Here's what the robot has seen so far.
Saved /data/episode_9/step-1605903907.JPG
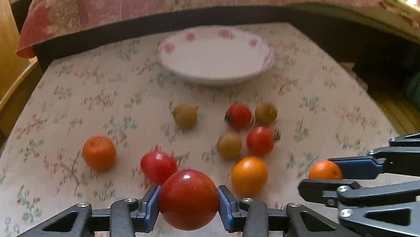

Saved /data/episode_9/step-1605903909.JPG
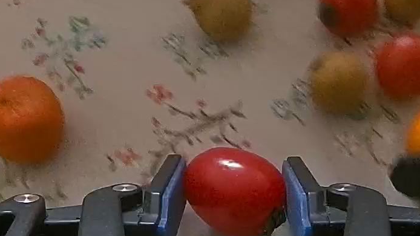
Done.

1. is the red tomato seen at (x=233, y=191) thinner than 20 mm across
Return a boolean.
false
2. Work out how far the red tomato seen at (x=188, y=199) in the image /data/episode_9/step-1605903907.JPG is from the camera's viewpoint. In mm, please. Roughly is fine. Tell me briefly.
Roughly 124 mm.
